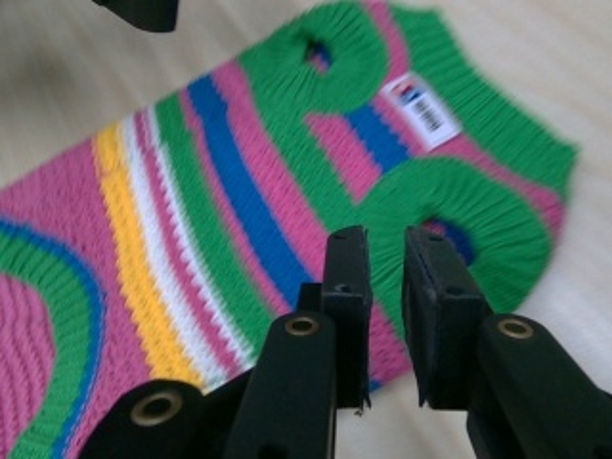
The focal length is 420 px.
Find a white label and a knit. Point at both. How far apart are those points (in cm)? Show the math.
White label: pixel (408, 92), depth ~ 17.7 cm
Knit: pixel (123, 268), depth ~ 17.2 cm
Gap across the image ~ 14.1 cm
Depth gap = 17.7 - 17.2 = 0.5 cm
Straight-line distance = sqrt(gap across the image**2 + depth gap**2) = sqrt(14.1**2 + 0.5**2) = 14.1 cm
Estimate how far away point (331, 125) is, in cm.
17.9
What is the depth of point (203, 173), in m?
0.18
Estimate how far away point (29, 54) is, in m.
0.25
